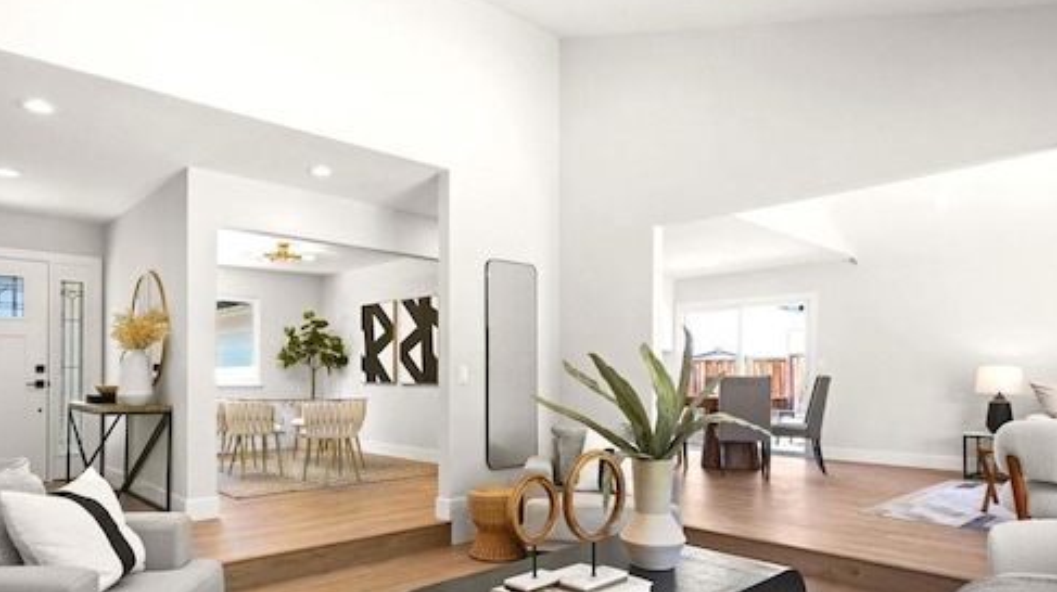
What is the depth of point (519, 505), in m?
2.379
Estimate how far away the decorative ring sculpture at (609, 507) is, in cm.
240.4
